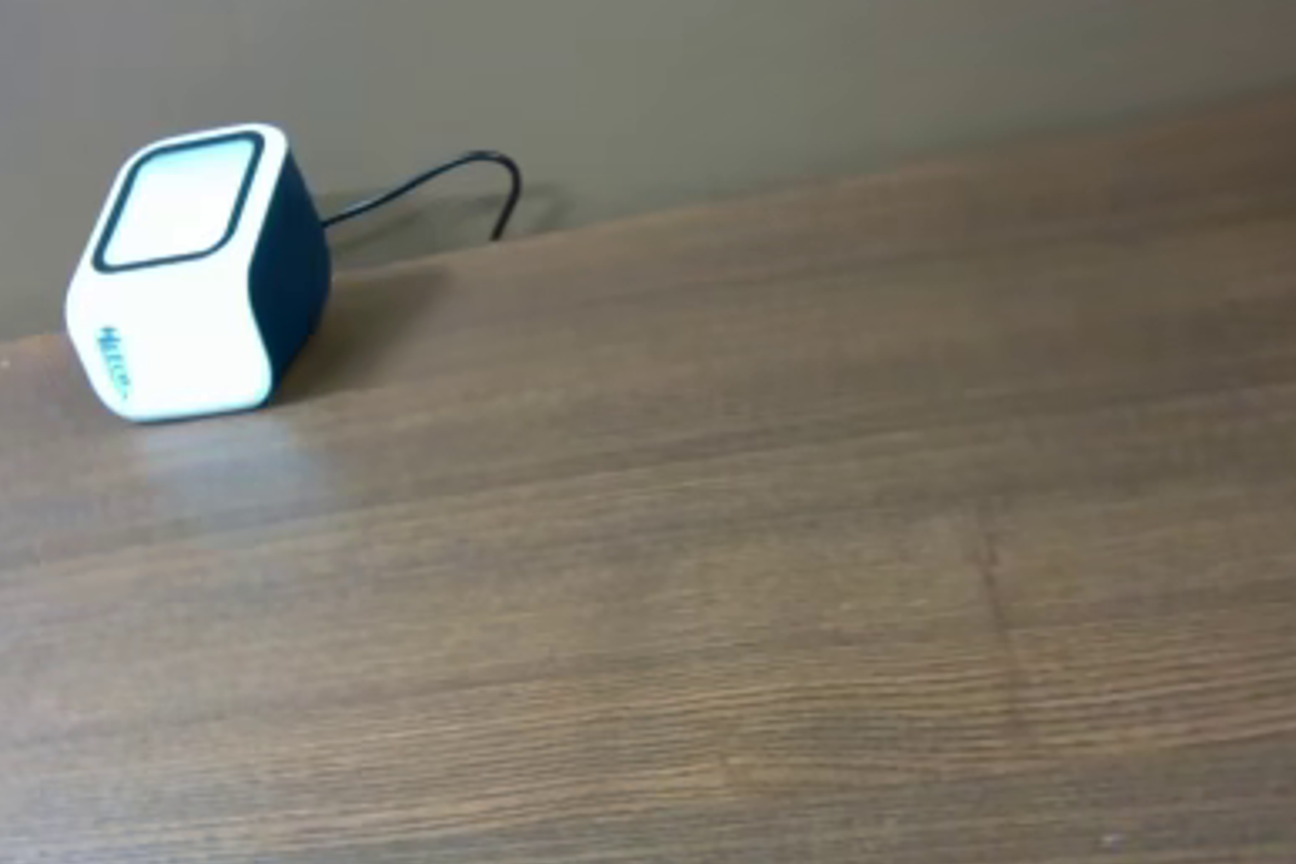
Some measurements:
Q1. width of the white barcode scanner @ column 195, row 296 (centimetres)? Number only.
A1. 11.2

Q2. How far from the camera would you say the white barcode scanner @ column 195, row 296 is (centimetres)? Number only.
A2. 45.2

